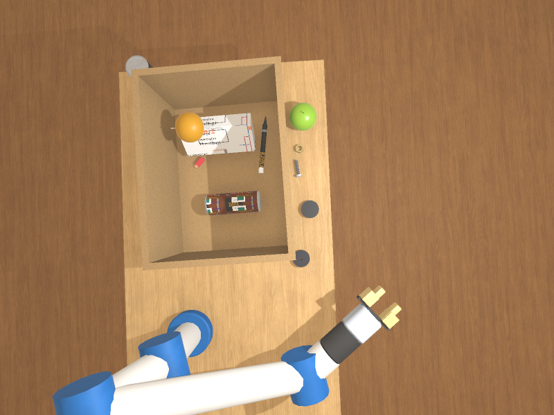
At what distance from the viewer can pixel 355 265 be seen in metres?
1.595

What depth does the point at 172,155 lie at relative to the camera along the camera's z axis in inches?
34.47

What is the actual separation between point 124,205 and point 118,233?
0.818m

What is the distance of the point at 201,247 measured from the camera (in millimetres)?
901

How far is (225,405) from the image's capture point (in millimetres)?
631

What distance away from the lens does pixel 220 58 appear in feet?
5.425

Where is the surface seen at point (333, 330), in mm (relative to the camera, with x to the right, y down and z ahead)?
(119, 261, 742)

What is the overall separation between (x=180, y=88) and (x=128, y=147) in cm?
25.1

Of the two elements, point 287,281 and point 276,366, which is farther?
point 287,281

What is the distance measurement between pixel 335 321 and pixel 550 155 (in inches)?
54.45

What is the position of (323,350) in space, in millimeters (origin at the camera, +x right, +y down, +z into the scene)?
(97, 295, 725)

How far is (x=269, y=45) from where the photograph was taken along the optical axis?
1646 mm

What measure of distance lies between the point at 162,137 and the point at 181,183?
0.141 meters

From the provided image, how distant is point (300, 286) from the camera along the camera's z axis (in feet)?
2.921

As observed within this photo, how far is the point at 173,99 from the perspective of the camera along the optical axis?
84.6 cm

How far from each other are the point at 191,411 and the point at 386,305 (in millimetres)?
1178

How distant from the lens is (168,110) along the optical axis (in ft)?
2.851

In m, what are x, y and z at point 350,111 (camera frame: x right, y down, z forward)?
(0.337, -0.446, 1.619)

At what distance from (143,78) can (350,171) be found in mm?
1086

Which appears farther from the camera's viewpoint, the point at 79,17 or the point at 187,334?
the point at 79,17

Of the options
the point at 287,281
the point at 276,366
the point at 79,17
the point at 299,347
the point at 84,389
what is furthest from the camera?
the point at 79,17

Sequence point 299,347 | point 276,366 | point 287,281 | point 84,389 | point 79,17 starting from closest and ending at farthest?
point 84,389
point 276,366
point 299,347
point 287,281
point 79,17
